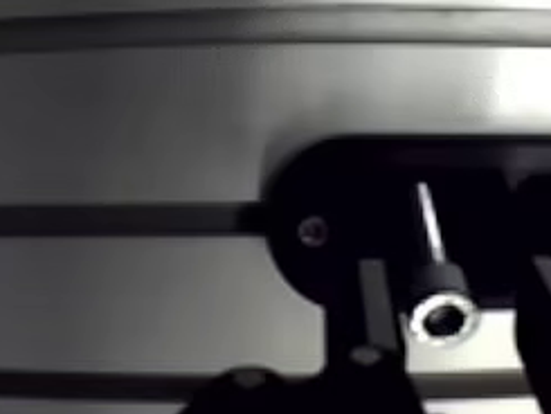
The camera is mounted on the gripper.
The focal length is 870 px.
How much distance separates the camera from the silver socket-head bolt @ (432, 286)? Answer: ~17.5 cm
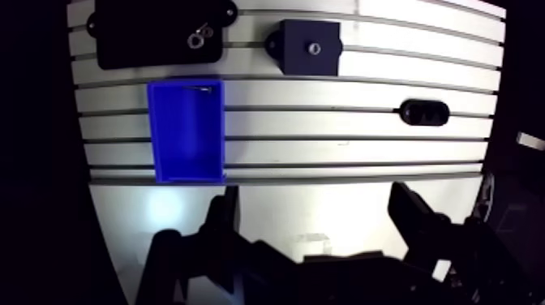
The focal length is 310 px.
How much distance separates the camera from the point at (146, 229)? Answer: ~55.6 cm
